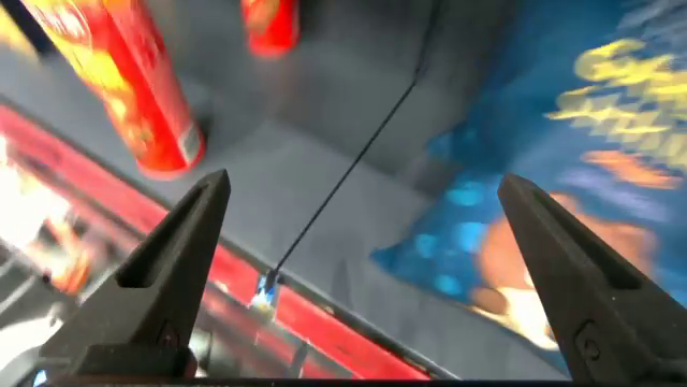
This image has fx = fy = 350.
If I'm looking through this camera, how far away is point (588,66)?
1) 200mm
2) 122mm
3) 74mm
1
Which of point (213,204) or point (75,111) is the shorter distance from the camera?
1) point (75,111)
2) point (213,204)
2
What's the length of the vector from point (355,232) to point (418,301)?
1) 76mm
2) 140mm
1
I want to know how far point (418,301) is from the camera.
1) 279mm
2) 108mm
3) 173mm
1
